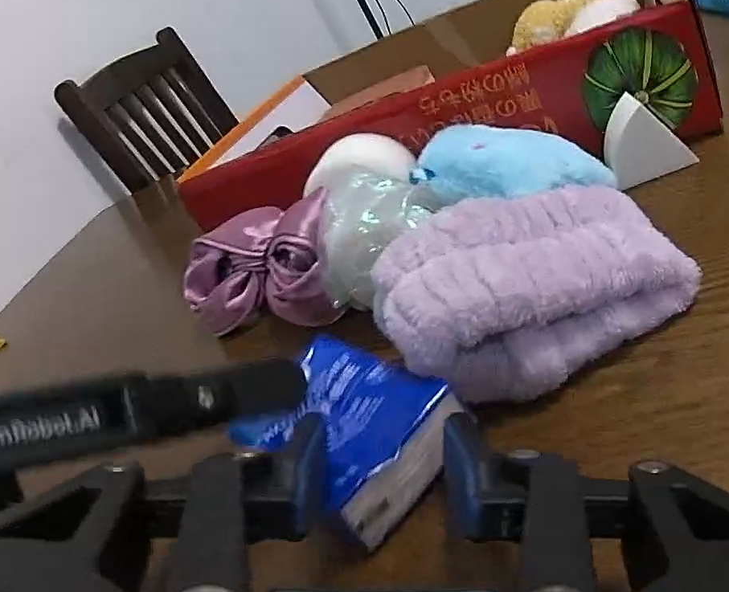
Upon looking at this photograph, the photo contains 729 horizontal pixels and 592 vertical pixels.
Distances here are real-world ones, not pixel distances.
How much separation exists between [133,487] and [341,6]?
6.680 ft

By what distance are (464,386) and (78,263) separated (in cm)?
67.4

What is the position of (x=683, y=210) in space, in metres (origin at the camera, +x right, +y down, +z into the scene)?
(0.132, -0.035, 0.221)

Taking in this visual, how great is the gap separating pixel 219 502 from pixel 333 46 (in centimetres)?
205.0

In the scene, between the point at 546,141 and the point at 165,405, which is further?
the point at 546,141

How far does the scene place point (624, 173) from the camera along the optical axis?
0.252 metres

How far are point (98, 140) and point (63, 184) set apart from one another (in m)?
0.097

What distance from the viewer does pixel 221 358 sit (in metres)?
0.312

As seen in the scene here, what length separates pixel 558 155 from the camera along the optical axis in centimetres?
21.9

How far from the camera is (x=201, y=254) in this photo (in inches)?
13.42

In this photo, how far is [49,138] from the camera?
0.919 m

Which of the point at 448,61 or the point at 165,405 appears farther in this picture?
the point at 448,61

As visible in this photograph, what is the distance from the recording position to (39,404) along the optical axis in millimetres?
122

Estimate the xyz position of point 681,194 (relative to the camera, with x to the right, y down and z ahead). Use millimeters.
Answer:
(137, -44, 230)

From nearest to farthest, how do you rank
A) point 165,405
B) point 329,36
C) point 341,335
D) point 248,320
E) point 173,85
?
1. point 165,405
2. point 341,335
3. point 248,320
4. point 173,85
5. point 329,36

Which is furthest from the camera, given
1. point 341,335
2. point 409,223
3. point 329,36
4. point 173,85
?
point 329,36

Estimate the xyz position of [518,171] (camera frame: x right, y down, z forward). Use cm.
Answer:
(5.8, -4.7, 21.7)

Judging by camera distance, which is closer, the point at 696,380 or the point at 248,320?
the point at 696,380

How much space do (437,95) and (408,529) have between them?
208mm

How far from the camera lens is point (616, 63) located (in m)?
0.248

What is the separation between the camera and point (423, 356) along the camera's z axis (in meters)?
0.175

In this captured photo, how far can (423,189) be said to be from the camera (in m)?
0.232

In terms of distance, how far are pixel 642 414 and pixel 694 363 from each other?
0.079ft
